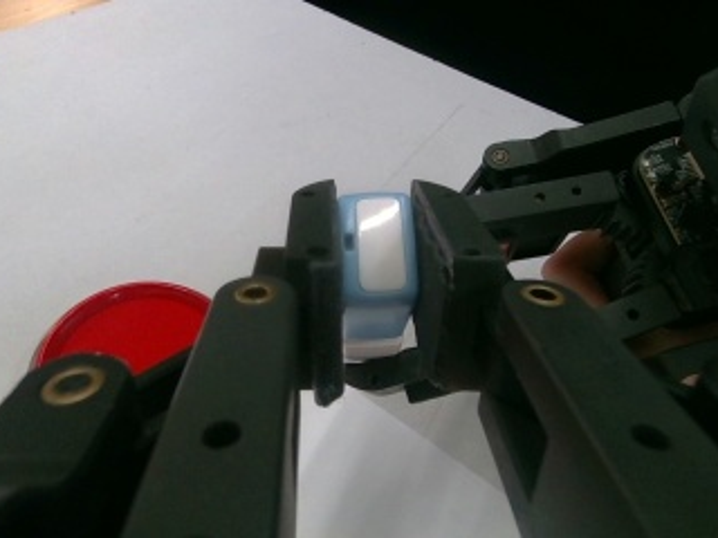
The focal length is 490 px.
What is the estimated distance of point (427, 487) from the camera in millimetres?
195

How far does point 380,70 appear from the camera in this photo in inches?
16.75

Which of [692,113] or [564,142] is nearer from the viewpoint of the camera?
[692,113]

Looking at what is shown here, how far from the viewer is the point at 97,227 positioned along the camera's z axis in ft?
0.79

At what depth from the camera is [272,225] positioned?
0.27 meters

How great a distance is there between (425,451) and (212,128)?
0.24 m

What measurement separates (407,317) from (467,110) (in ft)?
1.14

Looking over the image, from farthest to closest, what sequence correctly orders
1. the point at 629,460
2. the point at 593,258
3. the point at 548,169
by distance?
1. the point at 593,258
2. the point at 548,169
3. the point at 629,460

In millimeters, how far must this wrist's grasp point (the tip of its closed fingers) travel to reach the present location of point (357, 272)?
9

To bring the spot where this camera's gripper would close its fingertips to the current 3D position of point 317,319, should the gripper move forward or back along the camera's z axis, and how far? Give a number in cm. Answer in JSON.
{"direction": "back", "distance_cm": 2.2}

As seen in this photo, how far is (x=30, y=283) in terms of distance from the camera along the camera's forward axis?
0.21 m

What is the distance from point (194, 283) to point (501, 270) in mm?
183

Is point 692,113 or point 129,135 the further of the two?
point 129,135

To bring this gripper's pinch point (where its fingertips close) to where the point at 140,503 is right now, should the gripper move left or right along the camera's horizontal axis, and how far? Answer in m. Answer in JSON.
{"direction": "left", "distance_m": 0.021}

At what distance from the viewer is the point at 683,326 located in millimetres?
129

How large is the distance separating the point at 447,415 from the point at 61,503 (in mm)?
190

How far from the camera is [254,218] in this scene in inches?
10.69

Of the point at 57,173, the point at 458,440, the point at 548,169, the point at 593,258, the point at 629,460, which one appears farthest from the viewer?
the point at 57,173

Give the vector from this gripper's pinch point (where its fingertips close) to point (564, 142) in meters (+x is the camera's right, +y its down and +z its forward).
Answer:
(0.060, -0.032, 0.036)

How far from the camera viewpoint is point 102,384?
0.194ft

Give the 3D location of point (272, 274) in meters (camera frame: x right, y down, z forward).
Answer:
(-0.016, 0.001, 0.090)

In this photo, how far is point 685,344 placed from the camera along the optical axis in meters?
0.13

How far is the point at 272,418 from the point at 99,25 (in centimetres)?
42.3

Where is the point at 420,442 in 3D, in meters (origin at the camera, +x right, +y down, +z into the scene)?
(0.026, 0.074, 0.207)

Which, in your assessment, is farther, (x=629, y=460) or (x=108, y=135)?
(x=108, y=135)

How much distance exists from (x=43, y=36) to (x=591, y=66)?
57.8cm

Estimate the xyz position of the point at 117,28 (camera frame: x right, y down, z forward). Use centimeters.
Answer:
(-19.0, -18.9, 37.2)
